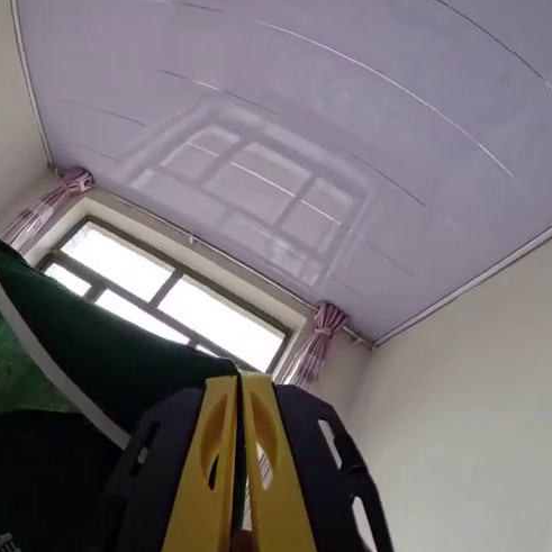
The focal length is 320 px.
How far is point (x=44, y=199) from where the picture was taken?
2503 mm
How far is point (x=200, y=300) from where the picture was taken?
2813 mm
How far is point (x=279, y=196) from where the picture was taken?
2185 mm
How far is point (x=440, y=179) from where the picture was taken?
1617 mm
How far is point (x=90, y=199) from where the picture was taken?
2772 mm
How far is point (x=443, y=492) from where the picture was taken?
1018 mm
